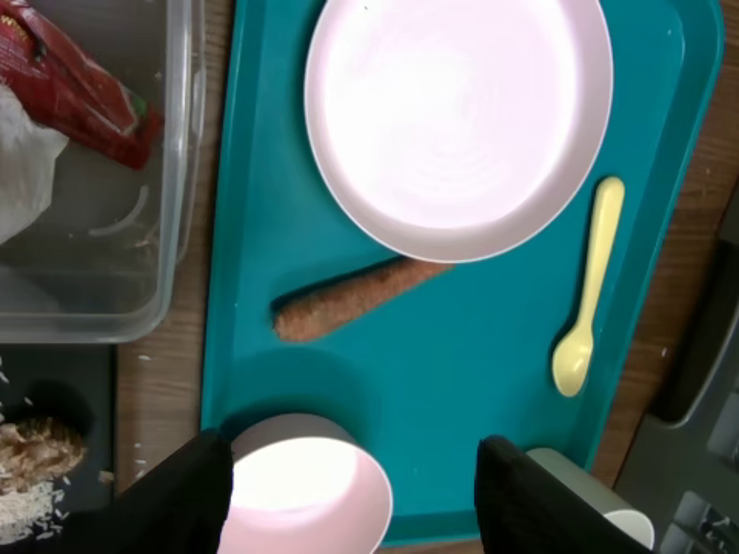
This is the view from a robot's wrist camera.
depth of the tray bowl at pixel (310, 496) (m) ... 0.342
the teal tray at pixel (478, 354) distance from lens (m) ... 0.358
depth gap the spot at pixel (297, 259) vs the red wrapper at pixel (63, 63) (m) ... 0.083
distance the spot at pixel (333, 156) to the red wrapper at pixel (63, 63) (m) ... 0.135
the spot at pixel (551, 119) depth value (m) ... 0.315
viewer distance to the spot at pixel (145, 63) (m) ... 0.246
